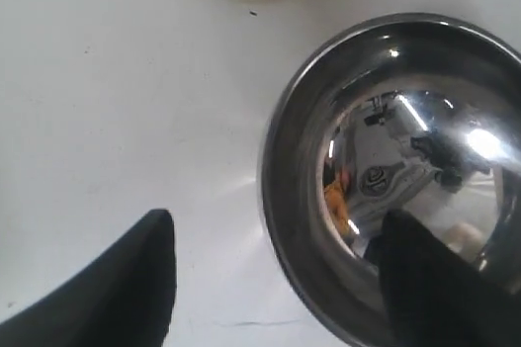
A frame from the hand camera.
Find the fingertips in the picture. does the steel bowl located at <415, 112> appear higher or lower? The steel bowl located at <415, 112> is higher in the picture.
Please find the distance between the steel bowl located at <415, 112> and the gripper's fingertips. It measures 0.096 m.
